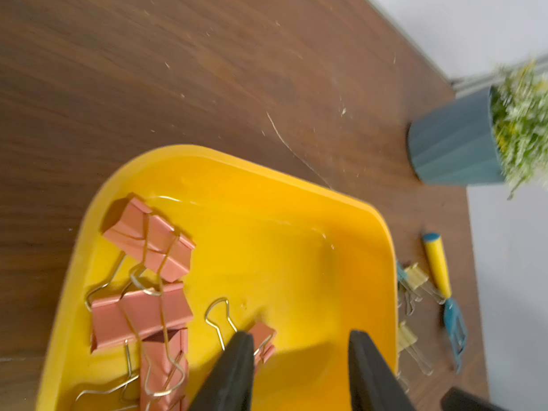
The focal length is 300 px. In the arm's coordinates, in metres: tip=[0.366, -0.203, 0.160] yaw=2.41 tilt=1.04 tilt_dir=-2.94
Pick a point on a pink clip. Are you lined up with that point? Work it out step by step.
Pink clip: at (117, 312)
Going straight down, the gripper lands at: (147, 304)
Error right in the image: about -0.015 m
Error up in the image: about -0.003 m
Image right, in the arm's axes = (cos(yaw), sin(yaw)) = (cos(2.41), sin(2.41)) = (-0.744, 0.668)
Image up, in the arm's axes = (-sin(yaw), cos(yaw)) = (-0.668, -0.744)
Move = error right * image right + error up * image up = -0.015 * (-0.744, 0.668) + (-0.003) * (-0.668, -0.744) = (0.013, -0.008) m
New position = tip + move = (0.366, -0.203) + (0.013, -0.008) = (0.379, -0.211) m
Distance to move = sqrt(0.013^2 + (-0.008)^2) = 0.015 m
Lined up (within 0.02 m)? 0.015 < 0.02, so yes
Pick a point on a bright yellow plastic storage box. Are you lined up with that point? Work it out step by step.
Bright yellow plastic storage box: at (294, 252)
Going straight down, the gripper lands at: (147, 304)
Error right in the image: about 0.127 m
Error up in the image: about 0.031 m
Image right, in the arm's axes = (cos(yaw), sin(yaw)) = (cos(2.41), sin(2.41)) = (-0.744, 0.668)
Image up, in the arm's axes = (-sin(yaw), cos(yaw)) = (-0.668, -0.744)
Move = error right * image right + error up * image up = 0.127 * (-0.744, 0.668) + 0.031 * (-0.668, -0.744) = (-0.115, 0.062) m
New position = tip + move = (0.366, -0.203) + (-0.115, 0.062) = (0.251, -0.141) m
Distance to move = sqrt((-0.115)^2 + 0.062^2) = 0.131 m
Lined up (within 0.02 m)? 0.131 >= 0.02, so no
